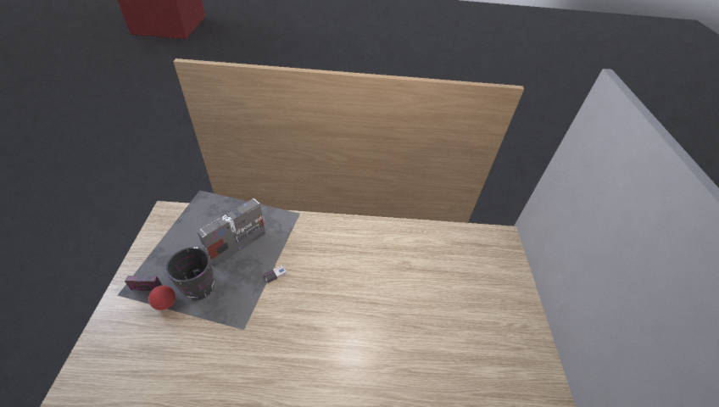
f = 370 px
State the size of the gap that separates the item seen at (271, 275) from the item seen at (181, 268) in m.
0.118
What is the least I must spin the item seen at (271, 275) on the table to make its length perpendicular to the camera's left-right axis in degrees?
52
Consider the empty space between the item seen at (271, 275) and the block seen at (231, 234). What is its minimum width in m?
0.112
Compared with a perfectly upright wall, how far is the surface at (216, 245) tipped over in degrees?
0
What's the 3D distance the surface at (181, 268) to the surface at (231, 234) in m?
0.138
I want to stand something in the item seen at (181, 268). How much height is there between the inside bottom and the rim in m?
0.099
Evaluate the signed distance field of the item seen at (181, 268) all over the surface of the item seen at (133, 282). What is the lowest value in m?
0.046
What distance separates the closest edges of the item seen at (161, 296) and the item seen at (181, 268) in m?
0.010
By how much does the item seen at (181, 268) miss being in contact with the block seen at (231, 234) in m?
0.016
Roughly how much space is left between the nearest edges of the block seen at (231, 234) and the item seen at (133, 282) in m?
0.119
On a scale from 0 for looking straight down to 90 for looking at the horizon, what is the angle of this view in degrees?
44
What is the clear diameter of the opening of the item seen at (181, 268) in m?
0.087
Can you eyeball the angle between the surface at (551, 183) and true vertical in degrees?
0
